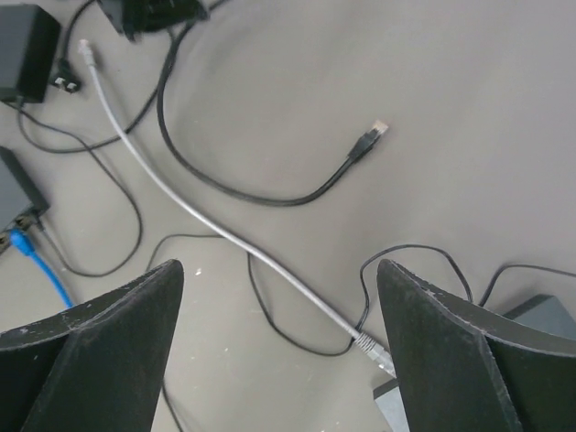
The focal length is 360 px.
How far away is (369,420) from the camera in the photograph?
0.30 meters

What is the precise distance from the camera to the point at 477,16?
34.3cm

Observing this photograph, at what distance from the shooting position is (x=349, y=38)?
365 mm

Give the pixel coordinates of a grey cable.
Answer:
(209,222)

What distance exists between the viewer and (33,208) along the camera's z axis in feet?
1.26

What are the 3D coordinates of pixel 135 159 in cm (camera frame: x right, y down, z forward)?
(-16.7, -6.2, 39.1)

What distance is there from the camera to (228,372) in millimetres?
330

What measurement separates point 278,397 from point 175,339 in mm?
113

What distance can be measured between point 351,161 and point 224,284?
0.17 meters

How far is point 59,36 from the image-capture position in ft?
1.45

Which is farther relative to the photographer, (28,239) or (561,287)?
(28,239)

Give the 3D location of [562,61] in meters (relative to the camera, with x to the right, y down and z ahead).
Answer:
(0.248, -0.139, 0.321)

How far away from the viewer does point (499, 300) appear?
0.30 m

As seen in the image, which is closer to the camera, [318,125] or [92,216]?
[318,125]

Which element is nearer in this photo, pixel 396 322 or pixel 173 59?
pixel 396 322

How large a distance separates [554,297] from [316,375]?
0.655ft

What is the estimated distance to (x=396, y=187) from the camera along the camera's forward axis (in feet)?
1.08

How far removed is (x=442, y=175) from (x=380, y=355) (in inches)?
6.64
